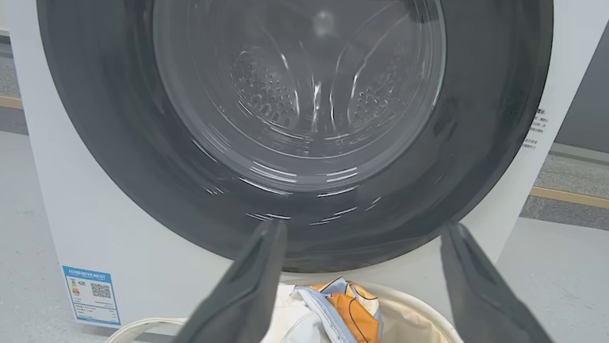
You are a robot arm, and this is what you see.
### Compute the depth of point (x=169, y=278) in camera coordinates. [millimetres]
The depth is 599 millimetres.

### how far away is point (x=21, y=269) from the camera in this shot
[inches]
It's 32.6 inches away.

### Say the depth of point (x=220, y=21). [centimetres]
Looks like 44.3 centimetres.

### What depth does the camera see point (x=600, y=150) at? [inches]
Estimated at 51.7 inches.

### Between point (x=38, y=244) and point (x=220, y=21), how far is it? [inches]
roughly 28.2 inches

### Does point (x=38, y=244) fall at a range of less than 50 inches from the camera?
Yes.

